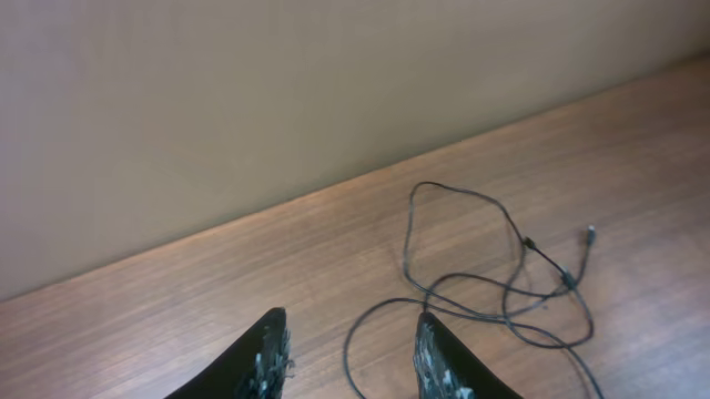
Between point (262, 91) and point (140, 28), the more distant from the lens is point (262, 91).
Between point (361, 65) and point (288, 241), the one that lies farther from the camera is point (288, 241).
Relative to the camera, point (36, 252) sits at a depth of 49.0 cm.
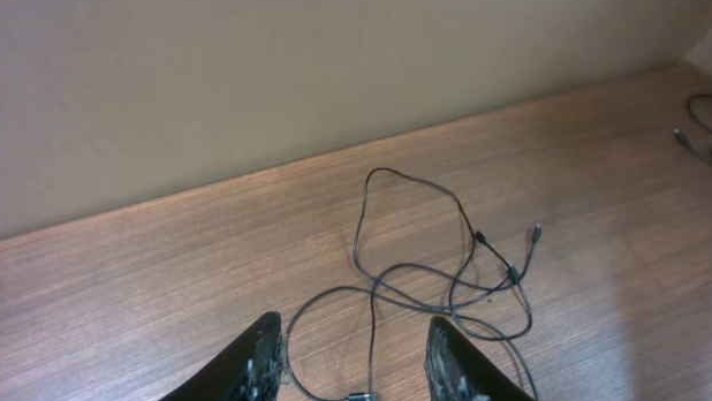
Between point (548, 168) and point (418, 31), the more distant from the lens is point (548, 168).
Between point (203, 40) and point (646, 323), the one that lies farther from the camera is point (646, 323).
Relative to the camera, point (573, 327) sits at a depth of 45.6 cm.
